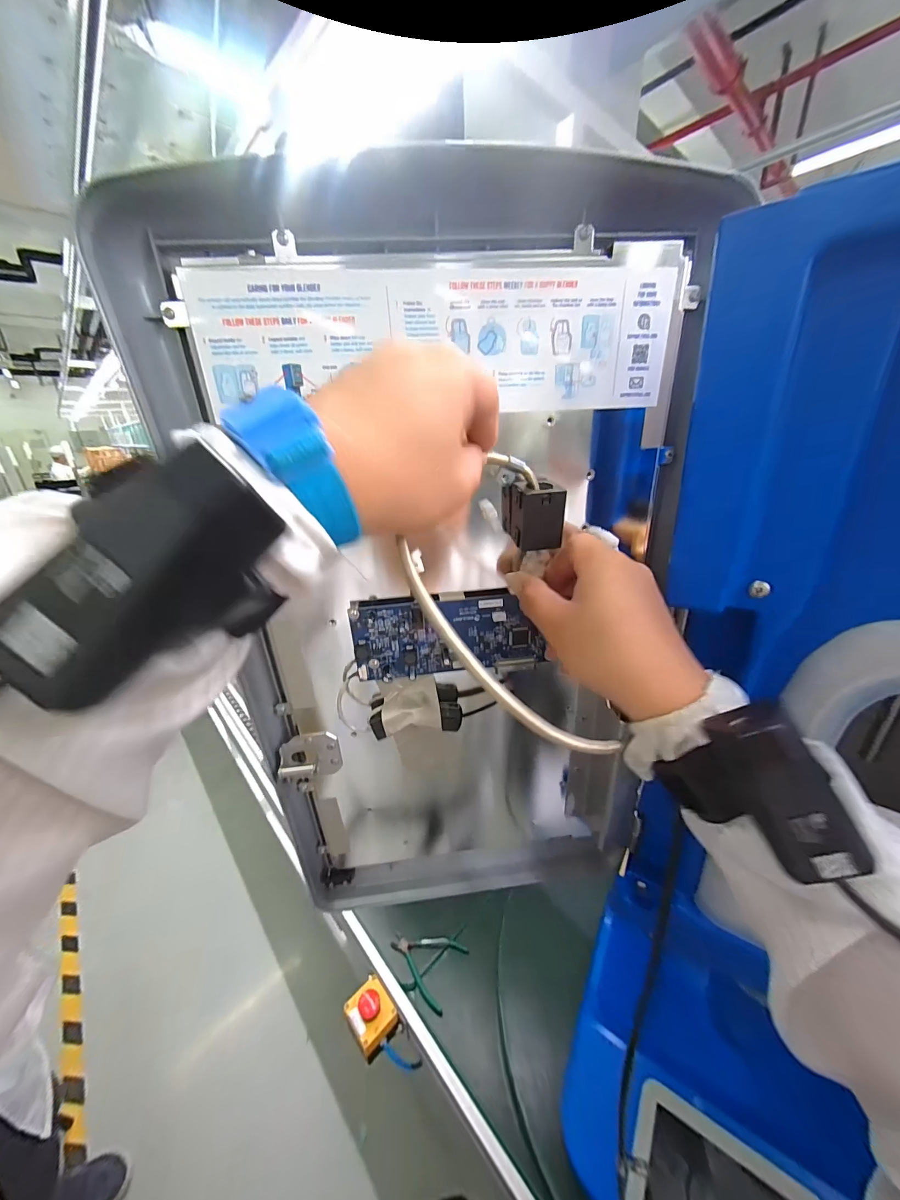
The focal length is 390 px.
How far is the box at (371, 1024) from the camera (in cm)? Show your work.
Endpoints: (374, 975), (369, 1062)
Actual size ≈ 16.4 cm
Size in pixels = √((374 - 369)² + (1062 - 975)²) = 87 px
Distance from the camera = focal length · actual size / size in pixels = 390 · 16.4 / 87 = 73.5 cm
